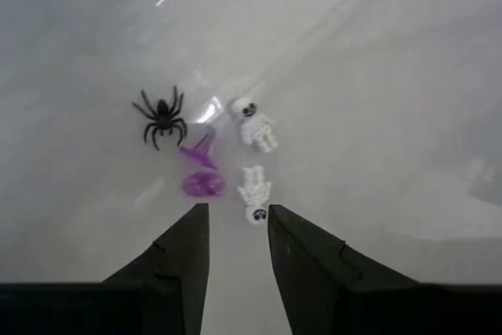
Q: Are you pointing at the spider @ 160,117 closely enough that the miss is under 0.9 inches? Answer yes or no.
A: no
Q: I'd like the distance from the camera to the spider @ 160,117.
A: around 6.6 inches
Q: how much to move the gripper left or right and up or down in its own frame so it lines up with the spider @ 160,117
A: 1.5 inches to the left; 0.8 inches up
